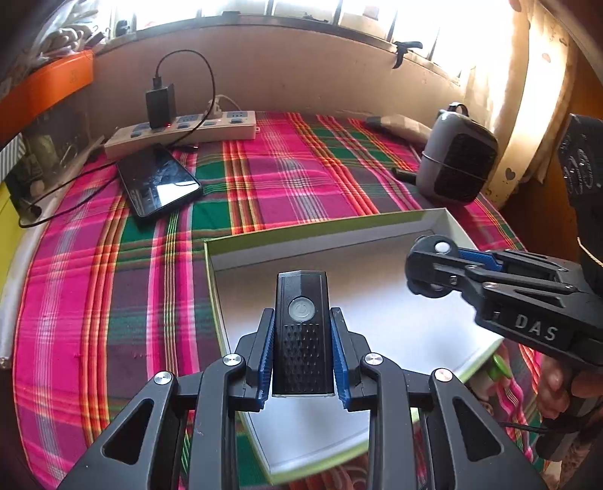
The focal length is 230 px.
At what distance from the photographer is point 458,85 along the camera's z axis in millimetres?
428

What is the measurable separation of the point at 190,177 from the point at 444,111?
32.8 cm

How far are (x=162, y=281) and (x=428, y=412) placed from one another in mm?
185

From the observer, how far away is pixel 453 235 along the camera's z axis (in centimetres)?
21.6

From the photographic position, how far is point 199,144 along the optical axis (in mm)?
289

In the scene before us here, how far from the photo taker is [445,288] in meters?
0.128

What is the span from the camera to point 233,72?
13.50 inches

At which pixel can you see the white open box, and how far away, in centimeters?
(324,241), 19.0 centimeters

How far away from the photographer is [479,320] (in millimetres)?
84

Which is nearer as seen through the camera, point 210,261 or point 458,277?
point 458,277

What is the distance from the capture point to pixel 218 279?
0.166m

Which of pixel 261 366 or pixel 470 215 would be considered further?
pixel 470 215

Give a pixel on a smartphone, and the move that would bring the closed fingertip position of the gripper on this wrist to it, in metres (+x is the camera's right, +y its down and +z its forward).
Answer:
[158, 185], offset (-0.156, -0.112, 0.081)

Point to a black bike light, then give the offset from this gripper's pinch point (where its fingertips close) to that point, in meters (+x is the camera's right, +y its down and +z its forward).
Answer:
(302, 324), offset (0.001, -0.002, -0.023)

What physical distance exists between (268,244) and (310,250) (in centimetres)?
3.9

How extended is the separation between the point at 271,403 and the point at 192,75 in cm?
52.8

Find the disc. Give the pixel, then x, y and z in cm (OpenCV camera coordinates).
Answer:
[433, 249], at (9.2, -0.5, 14.3)

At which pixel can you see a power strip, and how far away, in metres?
[185,127], 0.278 metres

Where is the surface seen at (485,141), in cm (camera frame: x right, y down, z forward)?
(24.4, -15.2, 20.7)

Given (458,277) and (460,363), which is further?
(460,363)

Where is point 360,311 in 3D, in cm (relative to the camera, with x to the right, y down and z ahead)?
(4.5, 4.2, 16.9)

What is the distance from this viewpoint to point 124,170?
0.222 m
